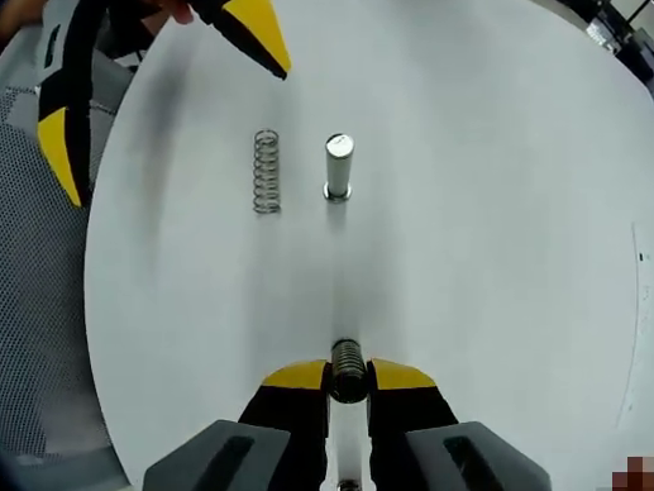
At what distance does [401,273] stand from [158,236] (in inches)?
6.17

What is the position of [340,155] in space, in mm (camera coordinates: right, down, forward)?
(5, -36, 101)

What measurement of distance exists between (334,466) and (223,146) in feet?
0.730

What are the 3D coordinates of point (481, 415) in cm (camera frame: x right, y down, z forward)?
(10.2, 11.4, 13.1)

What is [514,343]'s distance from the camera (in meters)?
0.139

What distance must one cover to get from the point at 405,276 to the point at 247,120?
5.75 inches

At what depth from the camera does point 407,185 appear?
15.7 cm

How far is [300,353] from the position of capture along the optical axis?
14.1 cm

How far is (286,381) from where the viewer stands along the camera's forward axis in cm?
8.7

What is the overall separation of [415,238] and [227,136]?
0.141 meters

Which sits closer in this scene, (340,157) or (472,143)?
(340,157)

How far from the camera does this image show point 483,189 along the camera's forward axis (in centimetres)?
15.7

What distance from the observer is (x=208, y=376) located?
0.139 m

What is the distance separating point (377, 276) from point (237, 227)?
87 mm

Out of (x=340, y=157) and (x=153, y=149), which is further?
(x=153, y=149)

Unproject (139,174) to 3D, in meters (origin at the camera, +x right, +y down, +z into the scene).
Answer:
(-0.143, -0.054, 0.163)

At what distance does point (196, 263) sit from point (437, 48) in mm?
263

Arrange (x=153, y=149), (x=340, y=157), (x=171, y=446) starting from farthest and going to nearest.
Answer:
(x=153, y=149)
(x=171, y=446)
(x=340, y=157)

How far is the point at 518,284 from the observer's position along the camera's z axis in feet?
0.478

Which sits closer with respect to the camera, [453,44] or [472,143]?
[472,143]

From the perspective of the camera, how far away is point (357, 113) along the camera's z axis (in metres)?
0.167

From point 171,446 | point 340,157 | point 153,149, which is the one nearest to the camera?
point 340,157

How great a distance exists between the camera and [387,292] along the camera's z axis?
146mm
